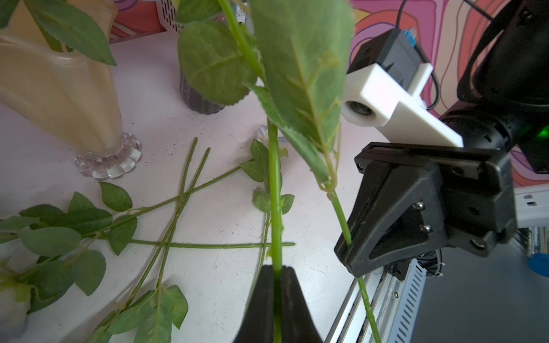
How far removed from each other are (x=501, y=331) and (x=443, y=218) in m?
0.529

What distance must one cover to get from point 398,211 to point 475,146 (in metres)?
0.079

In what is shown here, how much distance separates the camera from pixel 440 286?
1.359 ft

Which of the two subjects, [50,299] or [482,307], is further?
[482,307]

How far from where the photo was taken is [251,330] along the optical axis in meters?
0.060

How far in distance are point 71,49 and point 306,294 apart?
1.347 feet

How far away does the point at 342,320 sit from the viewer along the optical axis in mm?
332

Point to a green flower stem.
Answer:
[275, 190]

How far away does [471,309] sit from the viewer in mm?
410

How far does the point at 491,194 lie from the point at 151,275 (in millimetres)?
375

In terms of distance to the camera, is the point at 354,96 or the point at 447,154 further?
the point at 447,154

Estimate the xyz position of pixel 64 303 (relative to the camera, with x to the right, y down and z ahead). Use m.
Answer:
(-0.263, 0.154, 0.247)

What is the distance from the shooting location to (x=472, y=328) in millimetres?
391

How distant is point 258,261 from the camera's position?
333mm

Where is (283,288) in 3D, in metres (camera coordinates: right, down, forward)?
(0.004, 0.044, 0.078)

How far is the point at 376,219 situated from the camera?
136 mm

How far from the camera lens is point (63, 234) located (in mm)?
245

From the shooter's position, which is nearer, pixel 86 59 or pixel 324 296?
pixel 86 59
